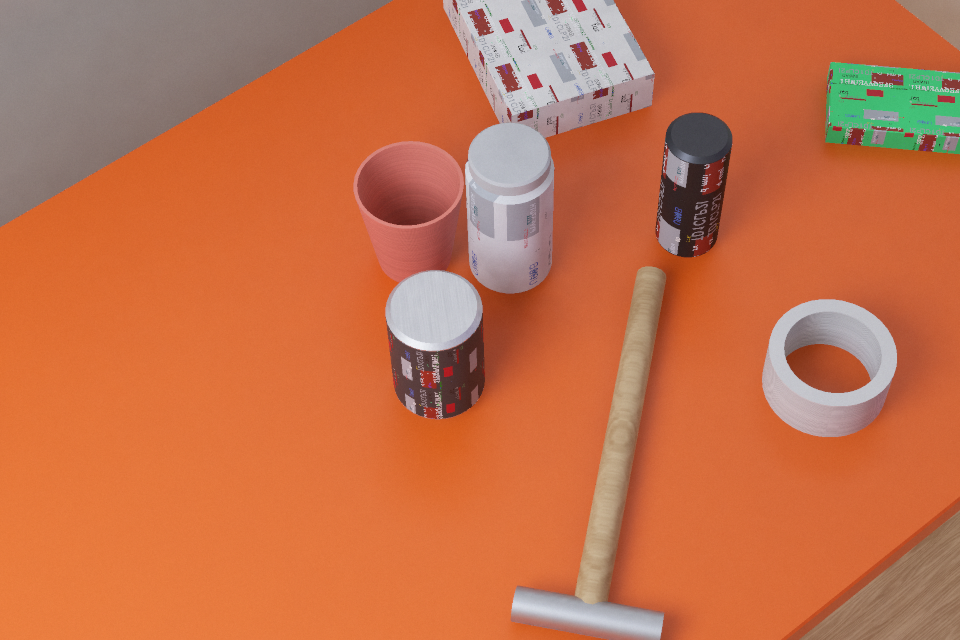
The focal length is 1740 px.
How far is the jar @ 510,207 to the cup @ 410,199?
Around 0.14 meters

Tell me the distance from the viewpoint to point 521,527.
Around 1.33 meters

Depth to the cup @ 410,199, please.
Around 1.47 meters

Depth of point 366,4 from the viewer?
Around 1.93 meters

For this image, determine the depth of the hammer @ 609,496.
Around 1.32 meters

